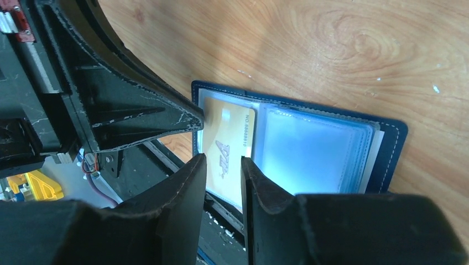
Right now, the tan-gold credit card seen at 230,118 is 0.047 metres from the gripper tips.
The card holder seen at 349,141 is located 0.076 metres from the end effector's fingertips.
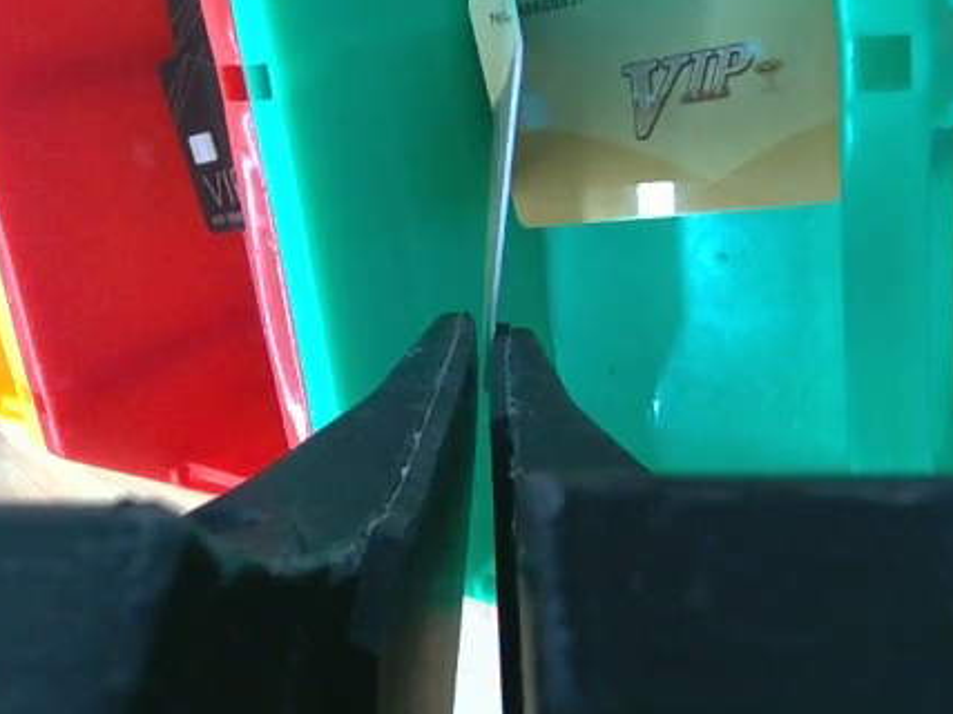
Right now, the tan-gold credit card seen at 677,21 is 0.078 metres from the gripper tips.
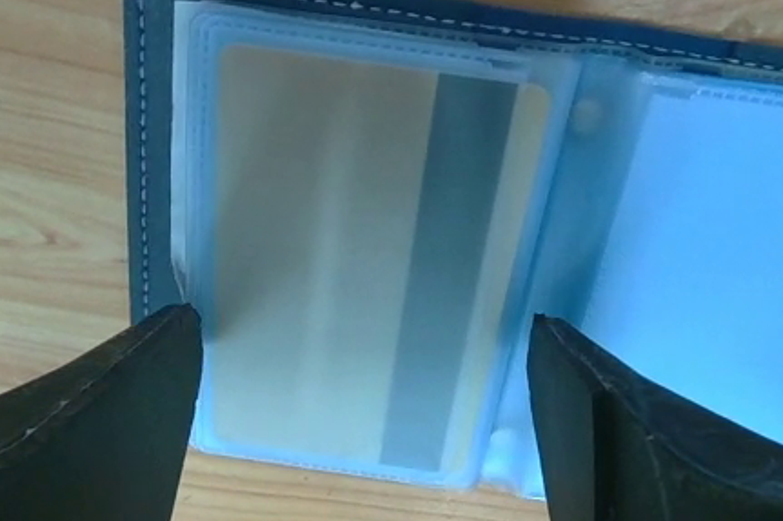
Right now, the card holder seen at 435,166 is 0.036 metres from the gripper tips.
